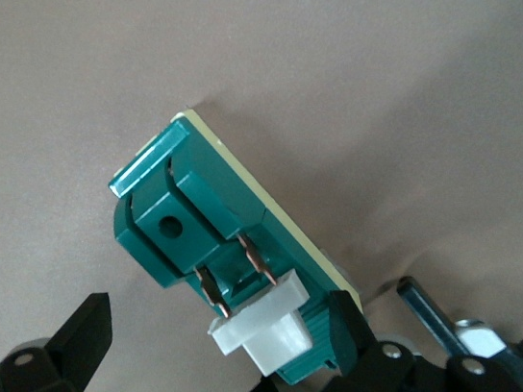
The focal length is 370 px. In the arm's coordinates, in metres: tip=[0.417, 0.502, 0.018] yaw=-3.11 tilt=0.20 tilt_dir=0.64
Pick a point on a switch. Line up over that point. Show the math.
Switch: pixel (214, 219)
Spot straight below the gripper: (221, 298)
Offset right in the picture ~ 0.005 m
Offset up in the picture ~ 0.048 m
Picture right, in the arm's axes = (cos(yaw), sin(yaw)) = (cos(-3.11), sin(-3.11)) = (-1.000, -0.032)
Picture up, in the arm's axes = (-sin(yaw), cos(yaw)) = (0.032, -1.000)
Move = offset right * picture right + offset up * picture up = 0.005 * (-1.000, -0.032) + 0.048 * (0.032, -1.000) = (-0.003, -0.048) m
Goal = tip + move = (0.417, 0.502) + (-0.003, -0.048) = (0.414, 0.454) m
Distance to move = sqrt((-0.003)**2 + (-0.048)**2) = 0.048 m
Lined up to begin with (within 0.02 m)? 0.048 >= 0.02, so no
